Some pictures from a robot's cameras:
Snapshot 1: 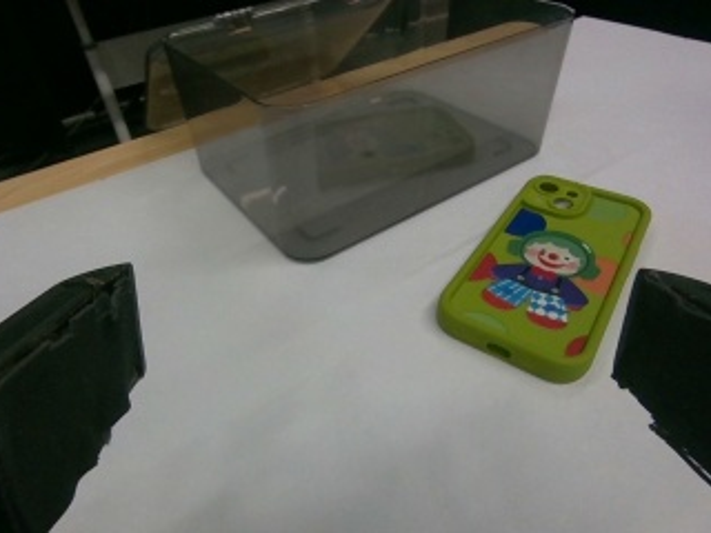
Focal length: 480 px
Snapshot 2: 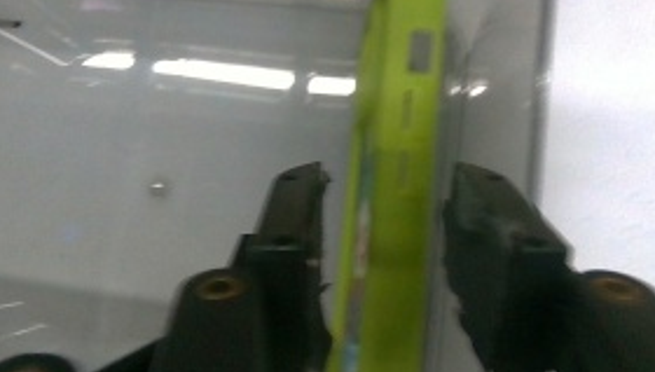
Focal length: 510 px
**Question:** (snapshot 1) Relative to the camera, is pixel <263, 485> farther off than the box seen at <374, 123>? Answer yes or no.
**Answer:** No.

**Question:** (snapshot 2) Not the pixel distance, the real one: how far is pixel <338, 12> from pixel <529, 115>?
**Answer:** 8.8 centimetres.

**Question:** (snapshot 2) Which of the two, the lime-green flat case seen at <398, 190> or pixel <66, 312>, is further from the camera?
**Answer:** Pixel <66, 312>.

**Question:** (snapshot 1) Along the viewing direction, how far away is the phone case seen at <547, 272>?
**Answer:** 26.1 centimetres.

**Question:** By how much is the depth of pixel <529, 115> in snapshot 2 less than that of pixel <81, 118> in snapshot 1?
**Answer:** 138.2 centimetres.

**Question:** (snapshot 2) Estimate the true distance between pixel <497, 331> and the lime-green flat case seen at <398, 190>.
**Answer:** 4.3 centimetres.

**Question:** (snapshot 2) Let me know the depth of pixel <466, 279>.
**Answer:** 9.1 centimetres.

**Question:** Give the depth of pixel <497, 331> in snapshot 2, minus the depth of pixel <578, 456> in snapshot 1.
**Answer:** -11.9 centimetres.

